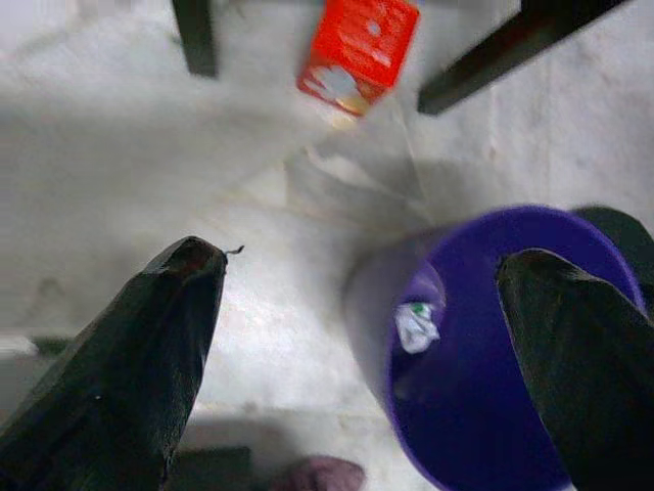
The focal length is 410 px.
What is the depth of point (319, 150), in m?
0.611
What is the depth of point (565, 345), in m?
0.078
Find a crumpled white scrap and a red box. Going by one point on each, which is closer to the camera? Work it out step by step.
Crumpled white scrap: pixel (414, 325), depth ≈ 57.2 cm
Red box: pixel (357, 51), depth ≈ 50.0 cm
Depths: 50.0 < 57.2
Closer: red box
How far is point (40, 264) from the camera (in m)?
0.547
